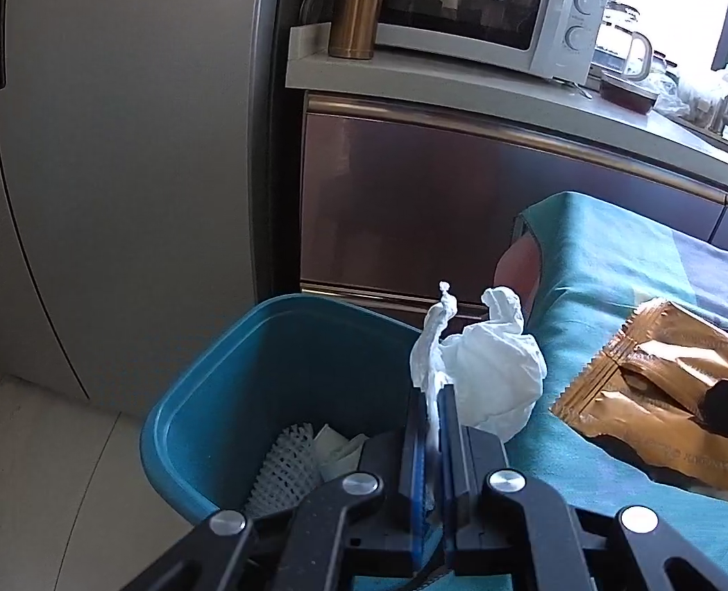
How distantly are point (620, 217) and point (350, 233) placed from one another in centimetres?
40.2

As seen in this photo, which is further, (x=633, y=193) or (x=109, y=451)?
(x=109, y=451)

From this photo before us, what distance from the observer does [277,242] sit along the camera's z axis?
2.307ft

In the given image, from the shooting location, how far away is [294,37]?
1.586ft

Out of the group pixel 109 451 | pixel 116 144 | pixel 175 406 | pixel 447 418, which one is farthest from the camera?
pixel 109 451

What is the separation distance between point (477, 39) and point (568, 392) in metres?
0.68

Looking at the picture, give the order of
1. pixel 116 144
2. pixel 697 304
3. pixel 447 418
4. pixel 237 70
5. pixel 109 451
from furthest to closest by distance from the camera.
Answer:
pixel 109 451
pixel 116 144
pixel 237 70
pixel 697 304
pixel 447 418

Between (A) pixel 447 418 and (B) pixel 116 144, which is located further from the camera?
(B) pixel 116 144

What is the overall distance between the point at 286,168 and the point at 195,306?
266mm

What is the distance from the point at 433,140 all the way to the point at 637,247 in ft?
1.04

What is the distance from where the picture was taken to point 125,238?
598mm

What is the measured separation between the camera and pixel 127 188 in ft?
1.78

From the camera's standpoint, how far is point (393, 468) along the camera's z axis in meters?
0.09

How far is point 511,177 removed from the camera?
1.897ft

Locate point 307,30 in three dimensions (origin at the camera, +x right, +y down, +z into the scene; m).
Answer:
(-0.090, -0.362, 0.507)

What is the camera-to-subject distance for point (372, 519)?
0.07m

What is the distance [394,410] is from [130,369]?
68.8cm

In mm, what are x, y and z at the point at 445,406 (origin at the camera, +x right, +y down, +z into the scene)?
(21, 29, 108)

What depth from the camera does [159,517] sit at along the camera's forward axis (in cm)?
77.1

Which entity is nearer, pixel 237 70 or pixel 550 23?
pixel 237 70

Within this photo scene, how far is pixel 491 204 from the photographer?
609 mm

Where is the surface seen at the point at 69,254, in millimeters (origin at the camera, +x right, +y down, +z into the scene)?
(-530, -69, 627)

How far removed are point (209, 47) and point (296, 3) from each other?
17.3 centimetres
